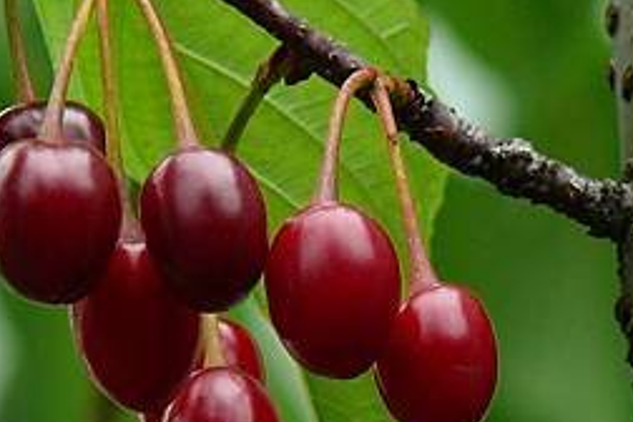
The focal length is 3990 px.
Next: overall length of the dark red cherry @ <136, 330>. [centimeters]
1.4 centimeters.

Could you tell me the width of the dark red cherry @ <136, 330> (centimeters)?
1.0 centimeters.

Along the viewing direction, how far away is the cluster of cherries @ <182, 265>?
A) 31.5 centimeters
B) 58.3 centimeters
A

